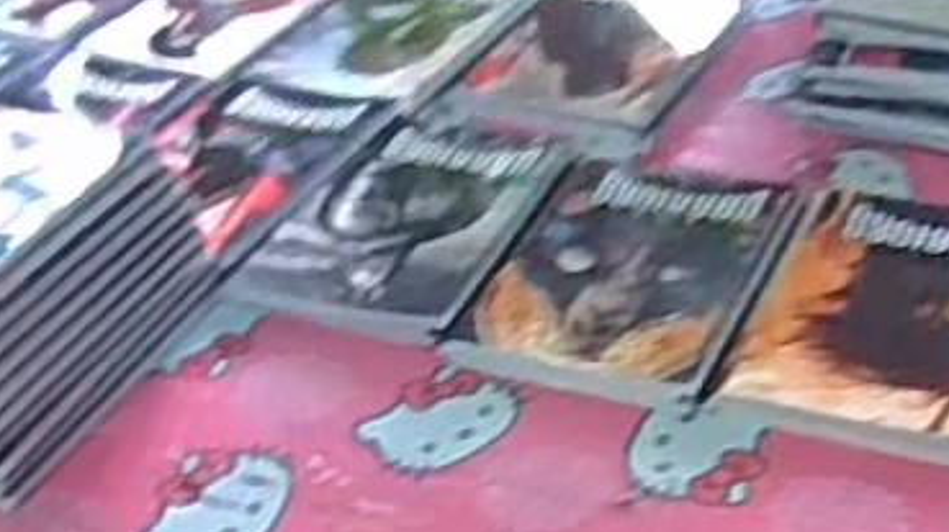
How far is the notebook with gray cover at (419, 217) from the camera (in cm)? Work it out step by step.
Edge pixels: (228, 291), (570, 156)
Real size ≈ 23.1 cm
Size in the image = sqrt((570 - 228)^2 + (291 - 156)^2) = 368 px
Focal length ≈ 1520 px
Distance from the camera = focal length * real size / size in the image = 1520 * 23.1 / 368 = 95.4 cm
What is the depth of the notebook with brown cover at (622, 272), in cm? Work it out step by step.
Edge pixels: (444, 355), (798, 197)
Real size ≈ 22.8 cm
Size in the image = sqrt((798 - 444)^2 + (355 - 197)^2) = 388 px
Distance from the camera = focal length * real size / size in the image = 1520 * 22.8 / 388 = 89.3 cm
